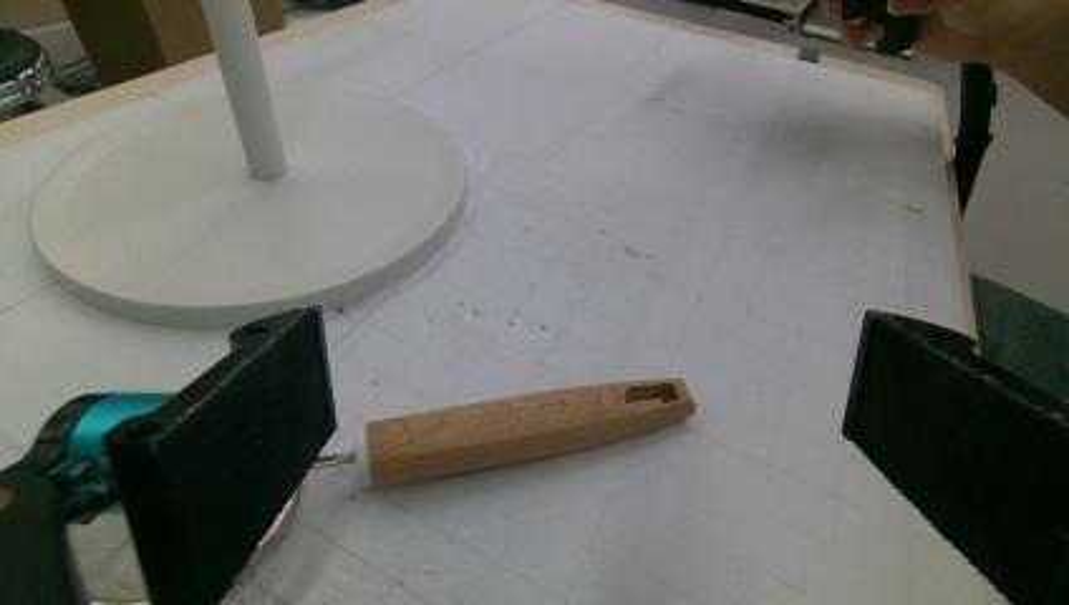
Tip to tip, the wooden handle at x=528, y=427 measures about twelve centimetres.
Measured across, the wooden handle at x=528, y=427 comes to two centimetres.
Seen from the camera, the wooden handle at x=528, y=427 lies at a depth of nineteen centimetres.
